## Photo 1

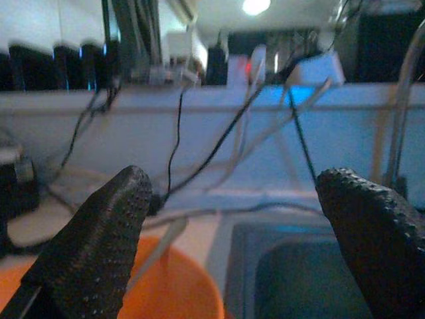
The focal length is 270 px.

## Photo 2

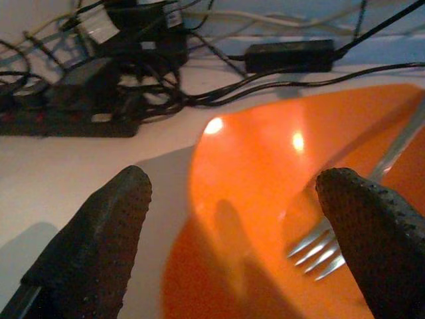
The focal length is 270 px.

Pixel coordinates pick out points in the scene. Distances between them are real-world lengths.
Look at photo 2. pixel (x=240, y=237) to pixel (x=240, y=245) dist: 0.007 m
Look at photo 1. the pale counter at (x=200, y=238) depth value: 0.430 m
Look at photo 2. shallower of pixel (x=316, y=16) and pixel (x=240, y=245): Pixel (x=240, y=245)
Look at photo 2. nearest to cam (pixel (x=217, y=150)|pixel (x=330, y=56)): Pixel (x=217, y=150)
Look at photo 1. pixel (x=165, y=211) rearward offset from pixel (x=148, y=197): 0.426 m
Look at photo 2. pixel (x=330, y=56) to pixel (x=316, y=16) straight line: 0.067 m
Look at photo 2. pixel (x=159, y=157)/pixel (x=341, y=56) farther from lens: Pixel (x=341, y=56)
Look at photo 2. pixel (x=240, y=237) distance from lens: 0.152 m
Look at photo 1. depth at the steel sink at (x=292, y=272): 0.412 m
